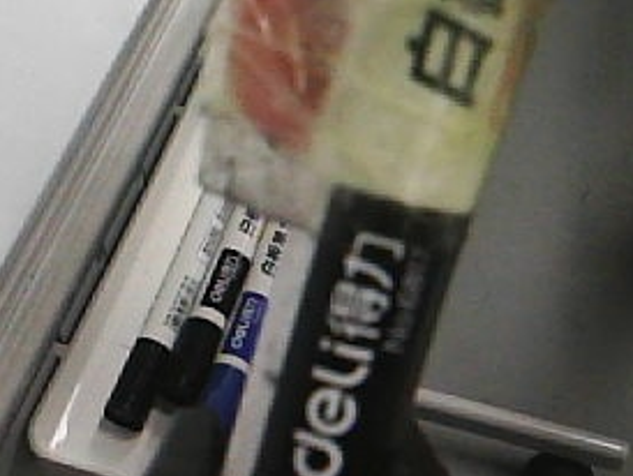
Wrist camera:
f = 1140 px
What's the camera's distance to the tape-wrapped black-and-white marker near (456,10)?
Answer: Roughly 8.9 cm
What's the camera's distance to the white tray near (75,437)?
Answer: Roughly 41.5 cm
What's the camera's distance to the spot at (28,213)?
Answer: Roughly 27.5 cm
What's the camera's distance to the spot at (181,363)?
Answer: Roughly 43.4 cm
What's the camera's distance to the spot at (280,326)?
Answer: Roughly 10.0 cm
